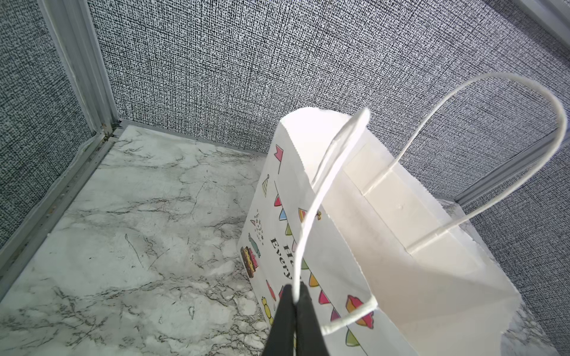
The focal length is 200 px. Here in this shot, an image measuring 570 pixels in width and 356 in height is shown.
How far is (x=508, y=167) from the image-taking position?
67.2 cm

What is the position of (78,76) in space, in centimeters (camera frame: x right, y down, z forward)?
(-38.3, -17.4, 35.7)

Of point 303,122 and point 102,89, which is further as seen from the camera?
point 102,89

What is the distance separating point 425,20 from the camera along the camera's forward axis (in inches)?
14.63

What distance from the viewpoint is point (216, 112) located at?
1.534 ft

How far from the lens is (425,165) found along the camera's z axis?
0.653m

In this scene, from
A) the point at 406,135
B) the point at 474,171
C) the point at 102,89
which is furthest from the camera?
the point at 474,171

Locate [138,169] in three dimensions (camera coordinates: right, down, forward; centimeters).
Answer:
(-29.2, -1.9, 37.8)

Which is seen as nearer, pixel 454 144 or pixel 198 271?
pixel 198 271

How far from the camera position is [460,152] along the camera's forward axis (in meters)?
0.622

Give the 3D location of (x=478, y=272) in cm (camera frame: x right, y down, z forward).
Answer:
(18.9, 8.7, 19.9)

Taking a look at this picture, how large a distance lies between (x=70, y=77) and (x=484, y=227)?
1203 millimetres

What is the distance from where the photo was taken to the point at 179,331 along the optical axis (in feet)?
0.872

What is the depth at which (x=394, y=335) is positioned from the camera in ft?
0.311

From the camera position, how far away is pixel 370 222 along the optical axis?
249 millimetres

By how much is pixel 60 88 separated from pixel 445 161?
3.131ft

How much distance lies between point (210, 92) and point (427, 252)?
1.536 feet

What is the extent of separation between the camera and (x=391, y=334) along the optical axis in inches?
3.75

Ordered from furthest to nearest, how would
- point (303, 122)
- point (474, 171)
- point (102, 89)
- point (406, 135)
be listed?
point (474, 171) → point (406, 135) → point (102, 89) → point (303, 122)

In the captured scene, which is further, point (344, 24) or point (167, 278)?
point (344, 24)

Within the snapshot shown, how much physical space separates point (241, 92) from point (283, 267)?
1.241 feet

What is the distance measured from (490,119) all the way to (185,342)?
0.825m

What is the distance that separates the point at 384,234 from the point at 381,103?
1.167ft
